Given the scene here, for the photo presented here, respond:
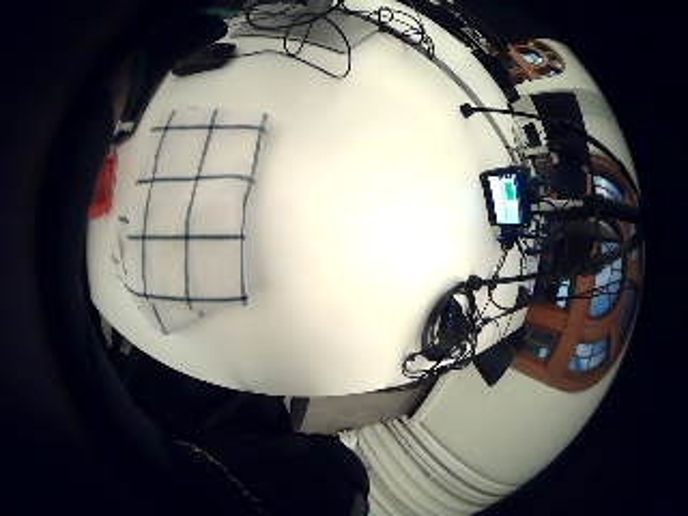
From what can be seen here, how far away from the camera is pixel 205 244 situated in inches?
5.02

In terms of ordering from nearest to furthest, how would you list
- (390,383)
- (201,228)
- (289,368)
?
1. (201,228)
2. (289,368)
3. (390,383)

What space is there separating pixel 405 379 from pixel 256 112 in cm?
47.0

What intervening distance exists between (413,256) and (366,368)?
0.600 ft

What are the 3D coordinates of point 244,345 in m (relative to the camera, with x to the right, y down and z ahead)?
(-0.118, 0.109, 0.147)

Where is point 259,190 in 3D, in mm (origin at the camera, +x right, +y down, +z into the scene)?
(-92, -58, 150)

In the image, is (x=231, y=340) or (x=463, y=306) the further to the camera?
(x=463, y=306)

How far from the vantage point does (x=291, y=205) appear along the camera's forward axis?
0.165 metres

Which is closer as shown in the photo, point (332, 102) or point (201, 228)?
point (201, 228)

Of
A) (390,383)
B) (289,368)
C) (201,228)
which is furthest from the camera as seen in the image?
(390,383)

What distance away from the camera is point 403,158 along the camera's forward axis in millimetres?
218

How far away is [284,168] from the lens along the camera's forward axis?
159 millimetres

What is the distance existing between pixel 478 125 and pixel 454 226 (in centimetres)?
35.1

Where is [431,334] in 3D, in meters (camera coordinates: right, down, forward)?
(0.141, 0.151, 0.250)

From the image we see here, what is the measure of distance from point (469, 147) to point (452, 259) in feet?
0.890

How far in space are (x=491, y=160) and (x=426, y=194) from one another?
13.35 inches

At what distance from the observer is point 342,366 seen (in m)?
0.198

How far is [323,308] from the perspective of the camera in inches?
7.25

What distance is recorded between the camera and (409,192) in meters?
0.224

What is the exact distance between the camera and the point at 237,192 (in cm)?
13.8

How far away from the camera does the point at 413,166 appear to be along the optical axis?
0.740ft

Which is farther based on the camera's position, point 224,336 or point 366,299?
point 366,299

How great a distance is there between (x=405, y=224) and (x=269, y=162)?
0.609 ft
